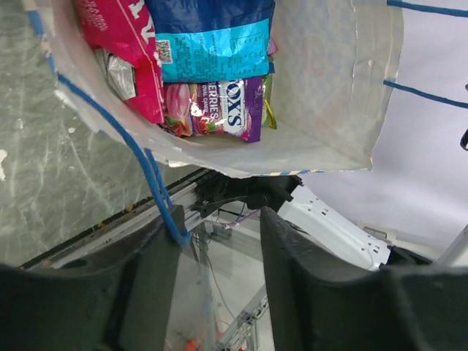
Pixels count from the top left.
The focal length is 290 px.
Relative to the bag at (344, 127), is steering to the right a move away from or toward it?
A. away from
B. toward
Answer: B
If you scatter-plot the objects' pixel coordinates on matplotlib's default y-up axes without inverting them, which of the multicoloured packet at (218, 107) or the blue packet at (210, 40) is plotted higher?
A. the multicoloured packet
B. the blue packet
Answer: A
